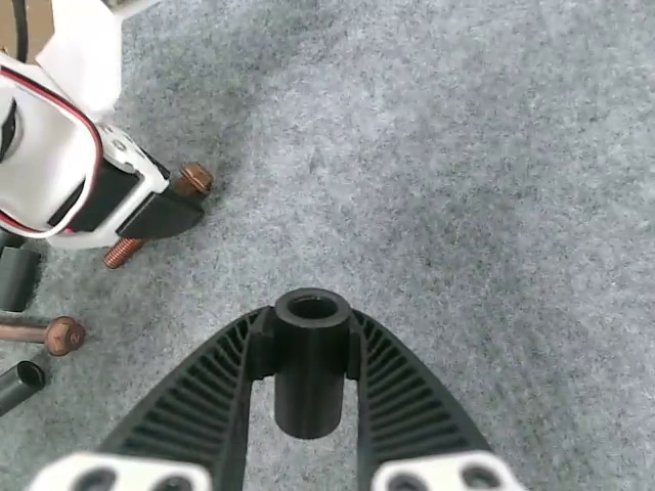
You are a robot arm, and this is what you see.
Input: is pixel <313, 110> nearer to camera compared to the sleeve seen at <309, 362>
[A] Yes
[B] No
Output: [B]
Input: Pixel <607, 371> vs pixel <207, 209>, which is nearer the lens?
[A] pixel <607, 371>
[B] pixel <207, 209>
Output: [A]
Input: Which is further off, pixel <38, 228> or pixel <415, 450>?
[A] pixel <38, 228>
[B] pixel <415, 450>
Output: [A]
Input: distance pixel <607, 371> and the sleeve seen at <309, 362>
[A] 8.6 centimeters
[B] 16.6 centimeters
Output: [B]
